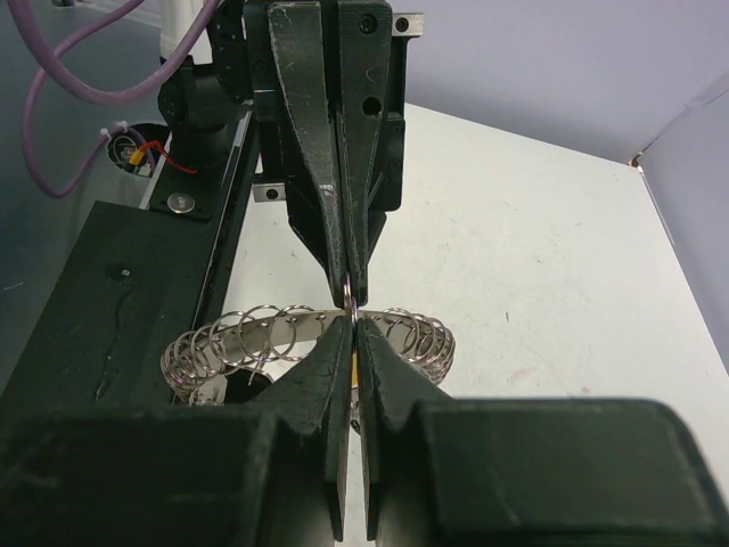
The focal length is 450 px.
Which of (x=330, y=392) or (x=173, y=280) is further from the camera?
(x=173, y=280)

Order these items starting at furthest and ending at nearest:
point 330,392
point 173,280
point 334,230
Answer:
point 173,280 → point 334,230 → point 330,392

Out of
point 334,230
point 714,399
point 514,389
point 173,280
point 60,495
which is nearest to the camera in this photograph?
point 60,495

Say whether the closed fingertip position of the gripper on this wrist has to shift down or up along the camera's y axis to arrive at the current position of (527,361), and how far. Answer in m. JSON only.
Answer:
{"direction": "down", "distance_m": 0.091}

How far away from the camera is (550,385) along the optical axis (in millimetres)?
537

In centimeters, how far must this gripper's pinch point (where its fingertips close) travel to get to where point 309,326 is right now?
3.3

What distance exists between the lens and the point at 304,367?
0.098 meters

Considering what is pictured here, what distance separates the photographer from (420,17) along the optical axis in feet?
0.659

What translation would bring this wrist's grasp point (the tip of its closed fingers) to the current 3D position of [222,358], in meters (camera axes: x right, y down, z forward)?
(-0.057, 0.018, 0.042)

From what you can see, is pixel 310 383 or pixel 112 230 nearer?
pixel 310 383

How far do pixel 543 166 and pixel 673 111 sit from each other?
0.919 feet

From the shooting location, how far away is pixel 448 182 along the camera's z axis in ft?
2.249

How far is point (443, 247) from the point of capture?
23.98 inches

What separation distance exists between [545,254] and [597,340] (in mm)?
140

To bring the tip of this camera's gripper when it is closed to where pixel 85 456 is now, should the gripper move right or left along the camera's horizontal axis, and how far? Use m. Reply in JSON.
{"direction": "left", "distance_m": 0.016}

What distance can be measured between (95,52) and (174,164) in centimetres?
24.1

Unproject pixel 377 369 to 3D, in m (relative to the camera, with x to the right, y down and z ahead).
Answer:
(0.003, 0.021, 0.097)

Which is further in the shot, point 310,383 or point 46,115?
point 46,115

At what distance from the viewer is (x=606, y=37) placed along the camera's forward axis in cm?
70.9

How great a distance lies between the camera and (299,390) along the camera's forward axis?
8.5cm

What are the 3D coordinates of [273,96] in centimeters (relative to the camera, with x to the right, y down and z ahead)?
(-4.0, -7.9, 20.1)

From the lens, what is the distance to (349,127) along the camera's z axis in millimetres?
183

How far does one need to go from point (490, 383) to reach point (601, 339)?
0.202 meters

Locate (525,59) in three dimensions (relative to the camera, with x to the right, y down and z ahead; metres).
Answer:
(0.274, -0.356, 0.746)

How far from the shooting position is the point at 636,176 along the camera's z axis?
85.8cm

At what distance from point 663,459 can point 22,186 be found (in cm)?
60.1
